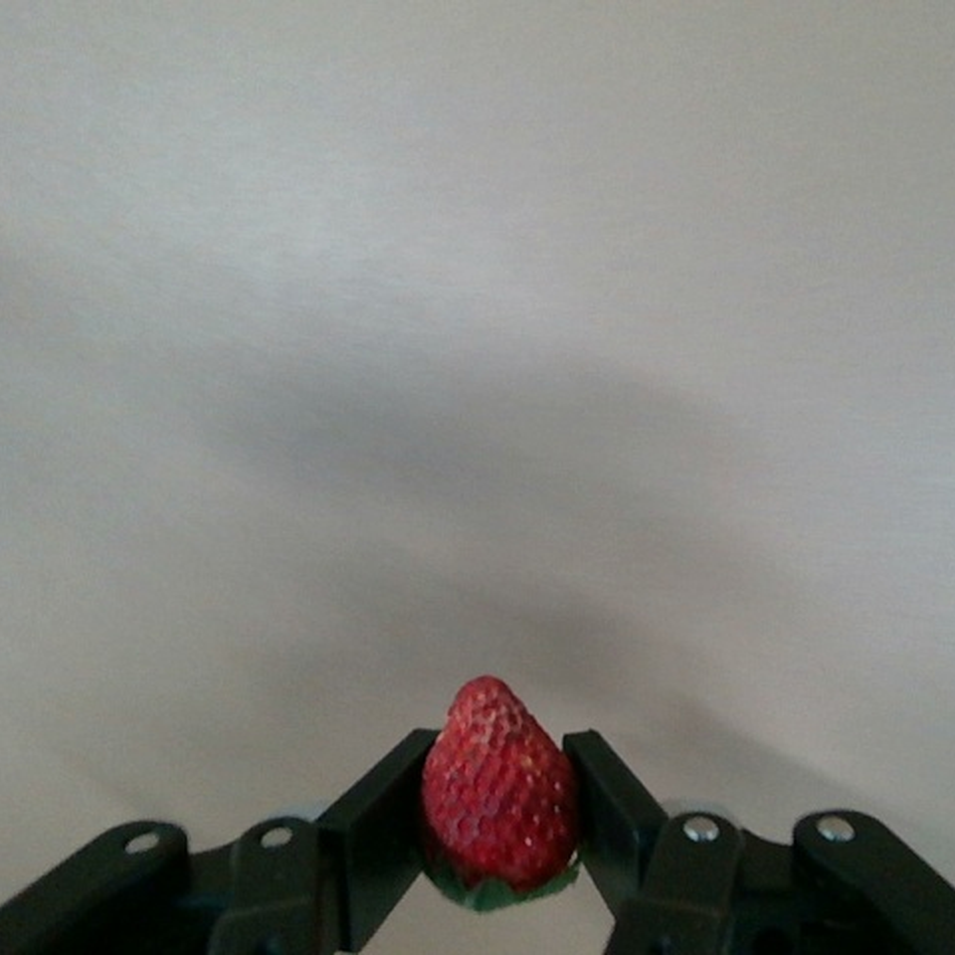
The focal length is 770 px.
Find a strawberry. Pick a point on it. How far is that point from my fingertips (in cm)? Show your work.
Where the fingertips would meet: at (507, 760), depth ≈ 16.4 cm
Strawberry: at (496, 788), depth ≈ 12.7 cm
Ahead = object depth − fingertip depth = 12.7 − 16.4 = -3.7 cm
Right of the fingertips ≈ 0.1 cm
Down from the fingertips ≈ -0.9 cm
Distance = √(ahead² + right² + down²) = √((-3.7)² + 0.1² + (-0.9)²) = 3.8 cm
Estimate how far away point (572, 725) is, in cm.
21.7
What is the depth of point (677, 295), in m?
0.21
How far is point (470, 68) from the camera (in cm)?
22.1
